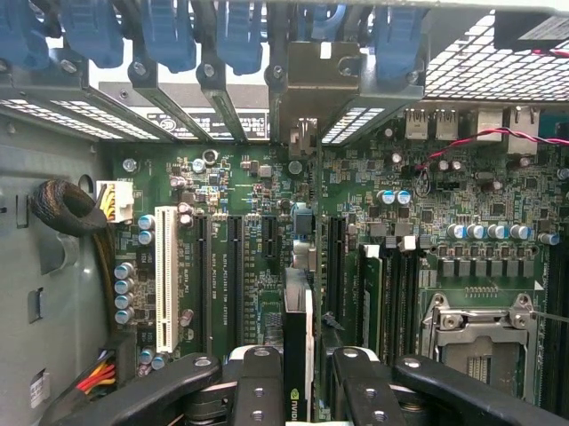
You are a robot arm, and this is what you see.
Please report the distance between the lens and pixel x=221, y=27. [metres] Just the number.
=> 0.088
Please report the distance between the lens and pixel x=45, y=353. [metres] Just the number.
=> 0.162
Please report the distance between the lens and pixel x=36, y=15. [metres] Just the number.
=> 0.092
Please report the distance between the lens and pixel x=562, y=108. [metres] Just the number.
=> 0.189
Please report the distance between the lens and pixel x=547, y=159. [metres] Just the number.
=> 0.219
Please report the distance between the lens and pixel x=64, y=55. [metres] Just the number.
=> 0.099
